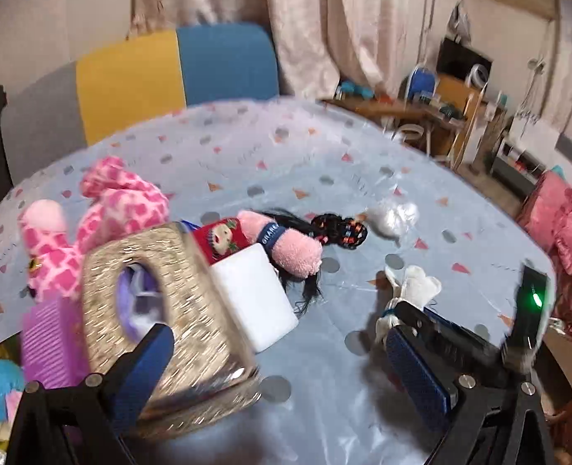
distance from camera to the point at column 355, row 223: 36.2 centimeters
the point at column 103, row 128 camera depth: 65.4 centimeters
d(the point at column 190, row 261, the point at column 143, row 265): 4.1 centimeters
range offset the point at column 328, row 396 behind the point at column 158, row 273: 3.0 centimeters
